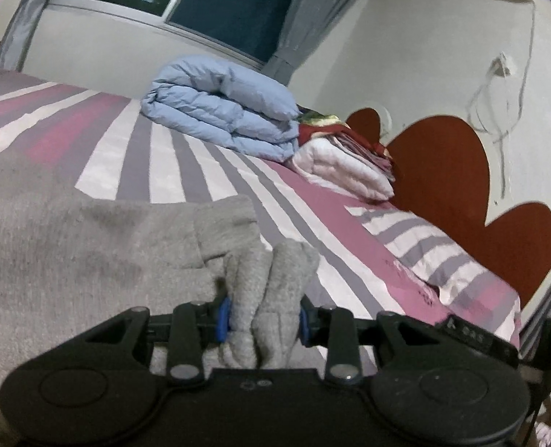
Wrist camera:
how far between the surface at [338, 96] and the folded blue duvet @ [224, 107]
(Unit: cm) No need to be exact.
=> 121 centimeters
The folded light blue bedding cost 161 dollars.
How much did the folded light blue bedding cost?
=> 161 dollars
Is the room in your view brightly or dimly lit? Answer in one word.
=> Brightly
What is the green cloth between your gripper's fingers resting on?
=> The cloth between my gripper's fingers is grey, not green, and it is on the bed.
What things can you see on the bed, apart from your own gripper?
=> Grey cloth, striped bedspread, striped pillow, folded bedding
